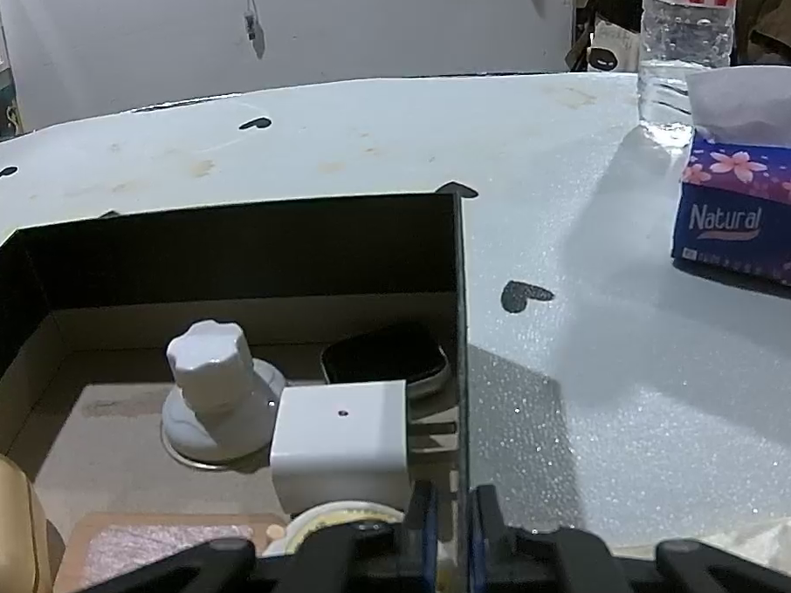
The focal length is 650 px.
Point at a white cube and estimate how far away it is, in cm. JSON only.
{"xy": [339, 435], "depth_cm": 19.1}
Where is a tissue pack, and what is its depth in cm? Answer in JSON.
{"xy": [785, 214], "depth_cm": 26.7}
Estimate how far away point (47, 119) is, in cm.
108.5
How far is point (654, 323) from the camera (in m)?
0.277
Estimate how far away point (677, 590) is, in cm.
7.6
